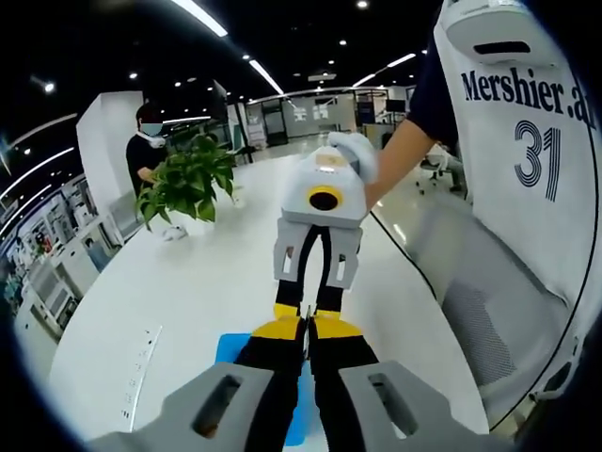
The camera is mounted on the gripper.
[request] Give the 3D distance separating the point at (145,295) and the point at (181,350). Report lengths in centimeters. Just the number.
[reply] 26
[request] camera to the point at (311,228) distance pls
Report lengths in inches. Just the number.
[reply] 8
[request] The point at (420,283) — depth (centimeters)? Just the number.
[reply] 33
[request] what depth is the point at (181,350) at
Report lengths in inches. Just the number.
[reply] 11
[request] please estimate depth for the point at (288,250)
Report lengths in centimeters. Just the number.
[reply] 19
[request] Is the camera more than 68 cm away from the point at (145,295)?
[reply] No
